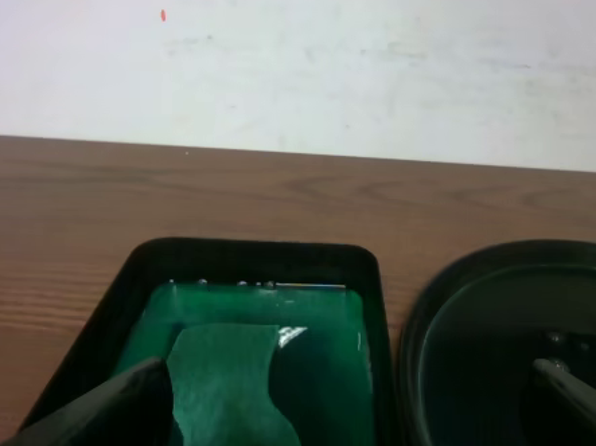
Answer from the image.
Need the closer of pixel (19, 364) and pixel (546, 70) to the camera. pixel (19, 364)
what is distance of pixel (522, 30) to the camera
Measure in centimeters. Leave out the unit. 51.1
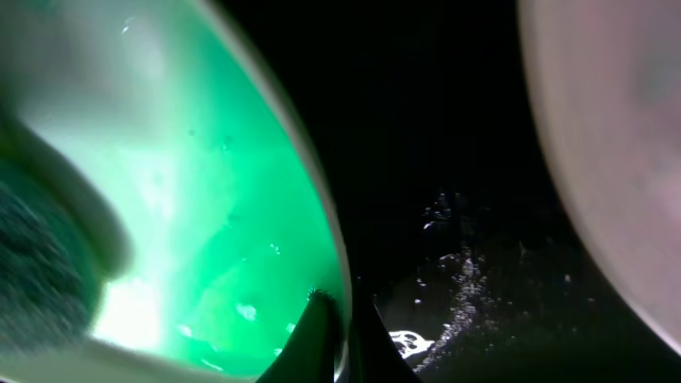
what is distance of pixel (203, 247) to the camera
Measure in centimeters. Leave out the unit. 10.3
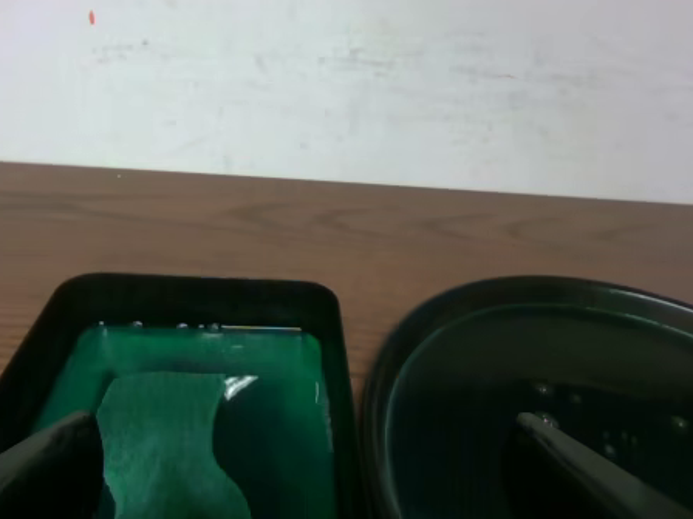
what is distance of pixel (441, 113) to the camera
Measure in centimeters. Leave out the unit. 59.3
